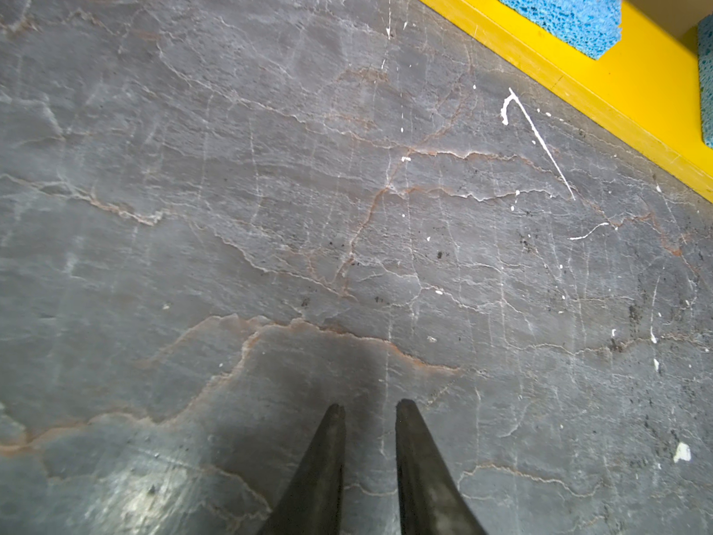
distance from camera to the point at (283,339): 4.3 inches
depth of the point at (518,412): 4.9 inches
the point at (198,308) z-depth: 4.1 inches
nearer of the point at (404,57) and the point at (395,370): The point at (395,370)
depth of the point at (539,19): 6.3 inches
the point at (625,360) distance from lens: 5.7 inches
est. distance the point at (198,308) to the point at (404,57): 5.7 inches
